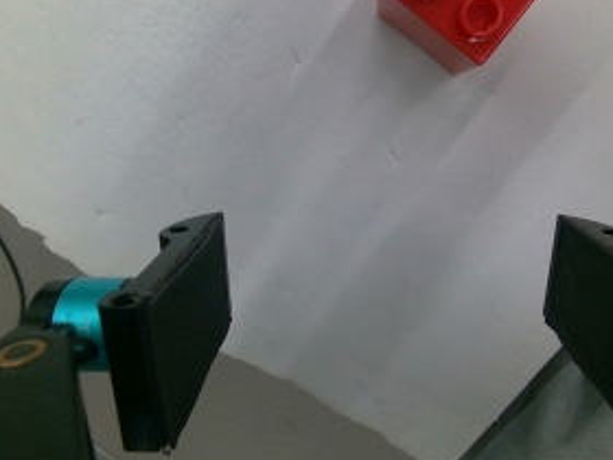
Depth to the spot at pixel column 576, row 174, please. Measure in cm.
About 14.2 cm
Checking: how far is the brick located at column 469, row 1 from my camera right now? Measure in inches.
About 3.9 in
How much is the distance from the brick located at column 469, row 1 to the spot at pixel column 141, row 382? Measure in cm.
About 9.7 cm
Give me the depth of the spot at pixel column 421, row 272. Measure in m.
About 0.156 m
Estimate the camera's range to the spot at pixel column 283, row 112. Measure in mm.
About 153 mm
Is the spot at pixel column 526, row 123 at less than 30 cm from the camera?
Yes
